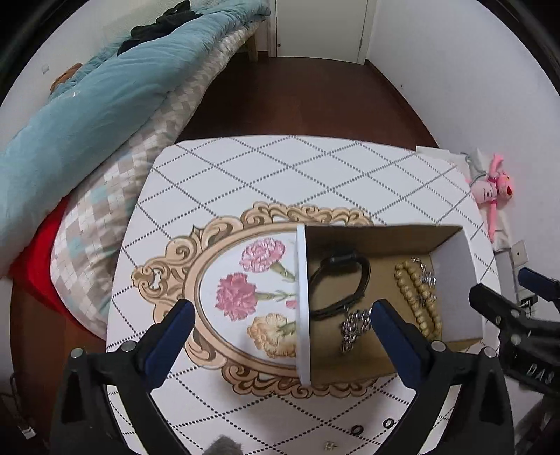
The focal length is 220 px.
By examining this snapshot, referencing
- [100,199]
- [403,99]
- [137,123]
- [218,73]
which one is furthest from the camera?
[403,99]

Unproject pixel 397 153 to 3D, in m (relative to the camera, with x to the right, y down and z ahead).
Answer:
(0.191, -0.140, 0.300)

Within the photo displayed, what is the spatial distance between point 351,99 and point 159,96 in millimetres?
1262

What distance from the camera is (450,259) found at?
18.4cm

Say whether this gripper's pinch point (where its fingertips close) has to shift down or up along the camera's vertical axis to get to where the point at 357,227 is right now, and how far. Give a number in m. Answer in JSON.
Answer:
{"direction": "up", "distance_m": 0.043}

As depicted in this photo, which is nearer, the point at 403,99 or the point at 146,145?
the point at 146,145

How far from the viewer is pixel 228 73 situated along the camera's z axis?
4.370ft

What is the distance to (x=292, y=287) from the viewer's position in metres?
0.21

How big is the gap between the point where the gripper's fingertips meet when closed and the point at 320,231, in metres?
0.07

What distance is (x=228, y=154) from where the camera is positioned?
293 millimetres

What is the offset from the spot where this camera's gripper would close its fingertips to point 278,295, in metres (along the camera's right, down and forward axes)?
(-0.003, 0.023, 0.080)

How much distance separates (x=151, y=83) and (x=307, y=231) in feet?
1.32

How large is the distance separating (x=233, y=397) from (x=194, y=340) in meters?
0.07

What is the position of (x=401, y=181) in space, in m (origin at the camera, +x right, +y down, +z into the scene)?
(0.177, -0.083, 0.275)

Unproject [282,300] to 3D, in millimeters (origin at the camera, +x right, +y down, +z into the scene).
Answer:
(0, 62, 208)

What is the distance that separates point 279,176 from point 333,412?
0.28m

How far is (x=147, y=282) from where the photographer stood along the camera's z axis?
0.694 feet

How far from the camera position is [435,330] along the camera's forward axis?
0.18 m

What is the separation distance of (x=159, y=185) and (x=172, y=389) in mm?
268

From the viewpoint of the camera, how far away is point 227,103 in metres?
1.10

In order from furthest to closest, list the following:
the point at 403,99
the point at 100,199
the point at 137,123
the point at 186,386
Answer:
the point at 403,99, the point at 137,123, the point at 100,199, the point at 186,386

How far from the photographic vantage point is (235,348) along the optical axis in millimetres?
187

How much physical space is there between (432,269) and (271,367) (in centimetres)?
21.7

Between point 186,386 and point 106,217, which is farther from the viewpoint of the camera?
point 106,217

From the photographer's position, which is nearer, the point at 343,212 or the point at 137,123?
the point at 343,212

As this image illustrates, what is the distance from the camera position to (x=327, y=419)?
15.3 cm

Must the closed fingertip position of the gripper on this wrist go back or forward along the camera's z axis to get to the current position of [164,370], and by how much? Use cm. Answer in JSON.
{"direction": "back", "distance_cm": 6.2}
